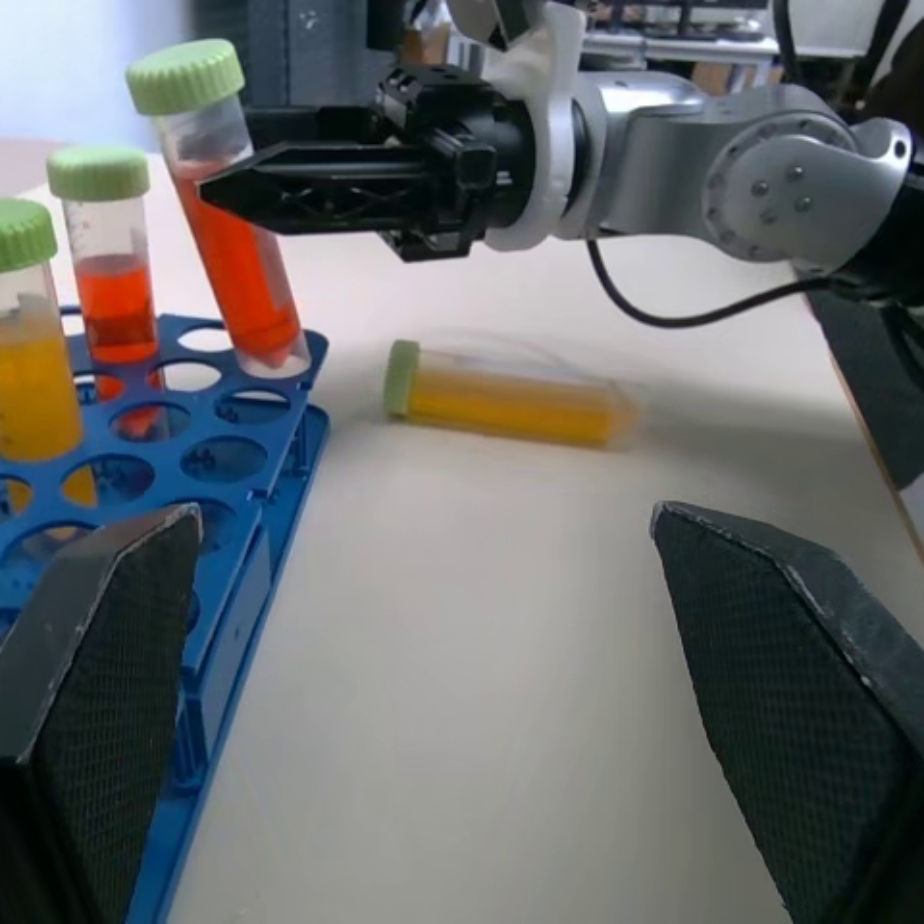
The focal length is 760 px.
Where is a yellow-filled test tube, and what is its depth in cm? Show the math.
Position in the image: (439, 389)
Edges: (385, 377), (634, 420)
Size in pixels = sqrt((634 - 385)^2 + (420 - 377)^2) = 253 px
Real size: about 12.1 cm
Depth = focal length * real size / size in pixels = 760 * 12.1 / 253 = 36.3 cm
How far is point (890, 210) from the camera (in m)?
0.26
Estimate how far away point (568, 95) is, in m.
0.26
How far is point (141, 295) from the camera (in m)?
0.30
